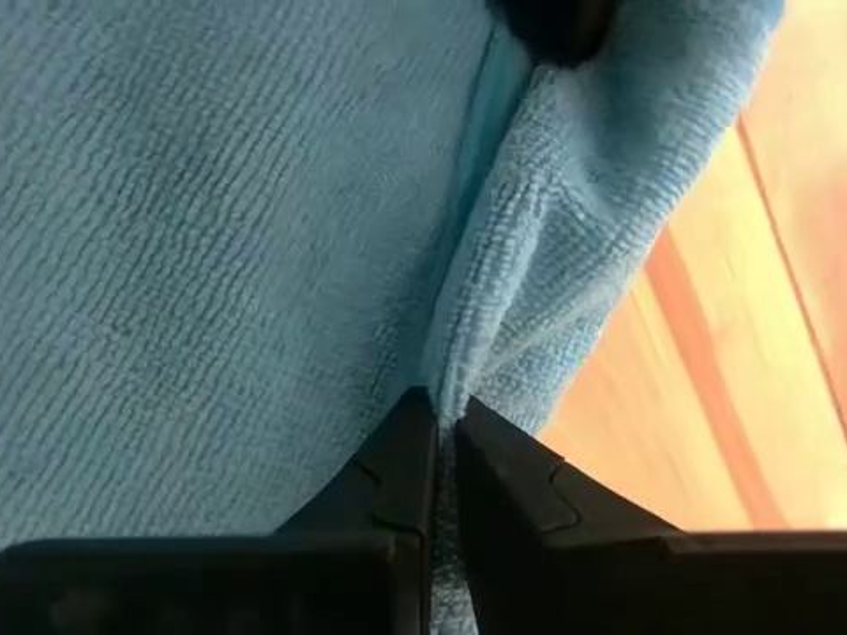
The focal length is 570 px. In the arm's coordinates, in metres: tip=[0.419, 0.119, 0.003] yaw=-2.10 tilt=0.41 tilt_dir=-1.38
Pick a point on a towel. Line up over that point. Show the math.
Towel: pixel (138, 265)
Spot straight below the gripper: (438, 405)
Error right in the picture ≈ -0.055 m
Error up in the picture ≈ 0.028 m
Picture right, in the arm's axes = (cos(yaw), sin(yaw)) = (cos(-2.10), sin(-2.10)) = (-0.505, -0.863)
Picture up, in the arm's axes = (-sin(yaw), cos(yaw)) = (0.863, -0.505)
Move = error right × picture right + error up × picture up = -0.055 × (-0.505, -0.863) + 0.028 × (0.863, -0.505) = (0.052, 0.033) m
New position = tip + move = (0.419, 0.119) + (0.052, 0.033) = (0.471, 0.152) m
Length of the move = √(0.052² + 0.033²) = 0.062 m
Already lined up (within 0.02 m)? 0.062 ≥ 0.02, so no
